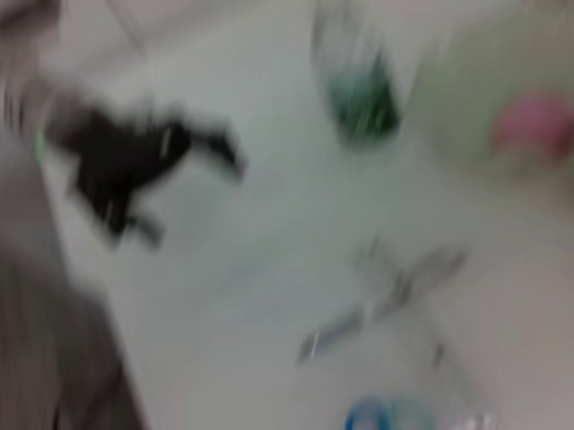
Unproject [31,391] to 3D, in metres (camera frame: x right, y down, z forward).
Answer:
(-0.675, 0.452, 1.417)

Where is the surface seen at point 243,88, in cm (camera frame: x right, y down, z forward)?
(-6.4, -16.6, 70.2)

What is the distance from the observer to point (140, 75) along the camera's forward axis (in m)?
0.83

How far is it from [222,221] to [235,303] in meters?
0.10

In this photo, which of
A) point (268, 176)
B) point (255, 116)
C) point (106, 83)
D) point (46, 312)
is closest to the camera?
point (268, 176)

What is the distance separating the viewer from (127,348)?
0.45 meters

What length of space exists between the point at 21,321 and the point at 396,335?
5.008ft

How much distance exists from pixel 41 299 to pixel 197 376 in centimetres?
142.4

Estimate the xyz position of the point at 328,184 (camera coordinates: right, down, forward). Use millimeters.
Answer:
(34, -30, 512)

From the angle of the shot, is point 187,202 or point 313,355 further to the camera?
point 187,202

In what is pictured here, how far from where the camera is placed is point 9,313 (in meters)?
1.65

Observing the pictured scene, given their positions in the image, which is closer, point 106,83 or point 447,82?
point 447,82

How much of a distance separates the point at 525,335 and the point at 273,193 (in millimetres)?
262

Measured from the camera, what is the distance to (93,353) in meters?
1.44

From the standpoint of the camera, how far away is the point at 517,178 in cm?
44.4

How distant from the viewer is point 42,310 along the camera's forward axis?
5.288 feet

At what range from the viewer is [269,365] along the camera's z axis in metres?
0.40

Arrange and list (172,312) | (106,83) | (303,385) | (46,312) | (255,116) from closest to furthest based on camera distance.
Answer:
1. (303,385)
2. (172,312)
3. (255,116)
4. (106,83)
5. (46,312)

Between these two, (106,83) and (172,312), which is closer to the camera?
(172,312)

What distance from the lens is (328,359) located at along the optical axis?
38.3 cm

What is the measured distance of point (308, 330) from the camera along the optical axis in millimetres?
405

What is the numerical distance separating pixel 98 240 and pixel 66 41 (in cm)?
36.6

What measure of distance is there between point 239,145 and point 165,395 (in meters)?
0.29
